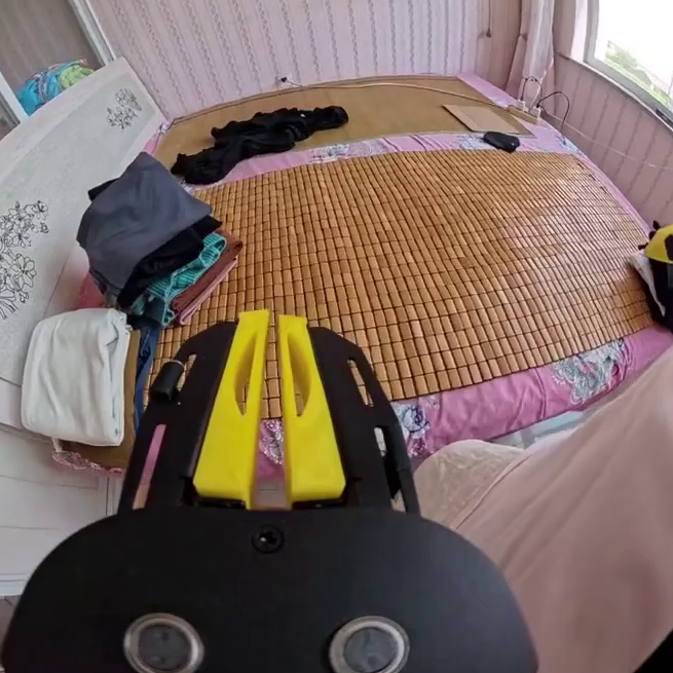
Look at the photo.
Estimate how far from the lens the point at (141, 384) is. Use cm. No need to be exact.
57

What distance is the point at (491, 134) from the camera at in cm? No need to be exact.
109

what depth is the point at (499, 277) at
Use cm. No need to be exact.
74

Report the depth value at the point at (509, 207). Use cm. No need to be exact.
87

How far into the scene is the point at (473, 271), counting from the camera in cm? No need to be exact.
75

In terms of depth, which comes first from the camera: the point at (136, 192) or the point at (49, 257)?
point at (136, 192)

